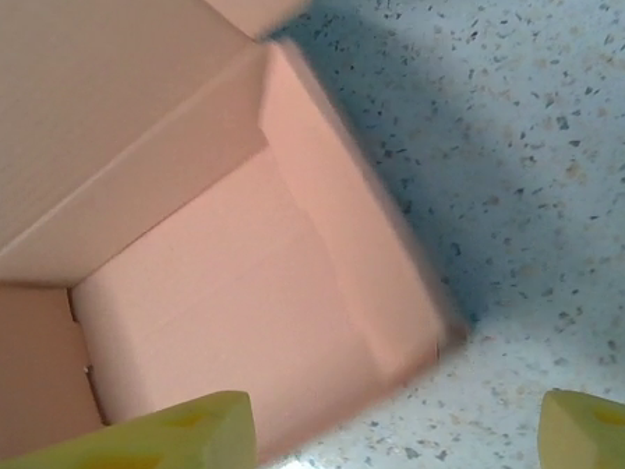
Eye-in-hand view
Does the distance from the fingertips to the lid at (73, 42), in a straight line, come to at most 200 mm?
yep
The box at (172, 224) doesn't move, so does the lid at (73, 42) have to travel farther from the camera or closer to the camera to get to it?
farther
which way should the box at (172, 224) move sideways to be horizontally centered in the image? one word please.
right
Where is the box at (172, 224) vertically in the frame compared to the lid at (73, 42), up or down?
down
